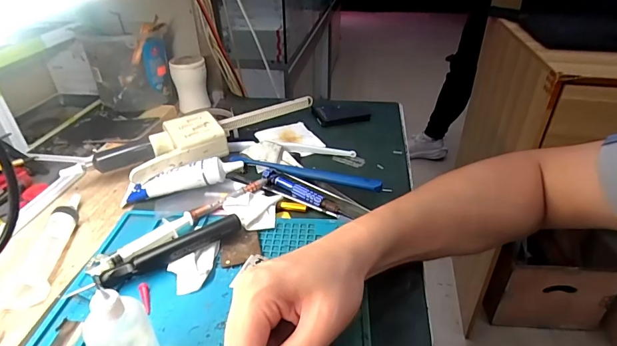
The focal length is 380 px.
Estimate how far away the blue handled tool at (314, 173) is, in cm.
44.2
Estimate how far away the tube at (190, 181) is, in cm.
42.7
